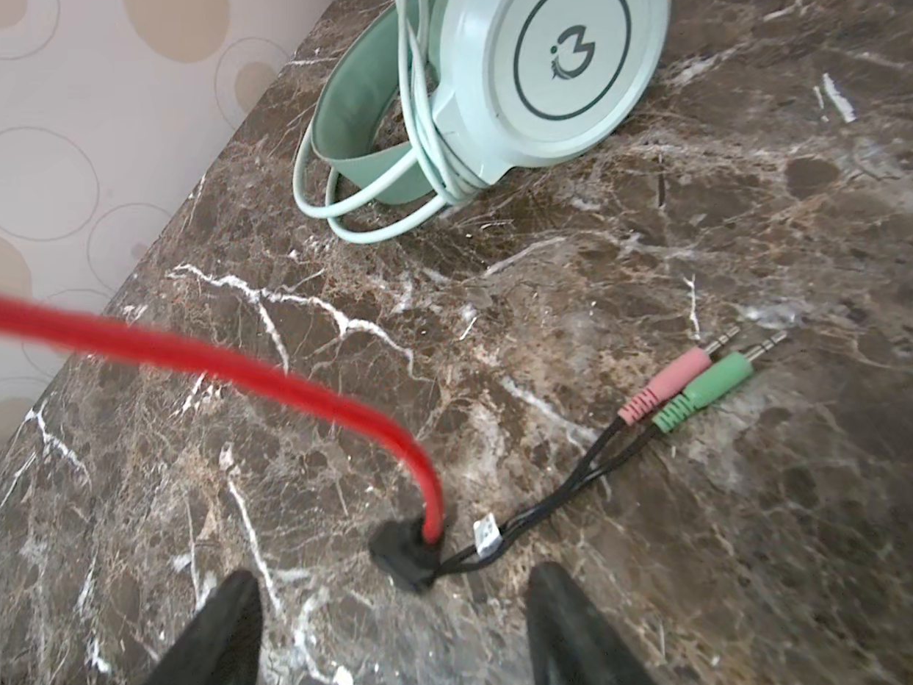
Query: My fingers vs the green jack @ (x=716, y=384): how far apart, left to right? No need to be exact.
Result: 11 centimetres to the right
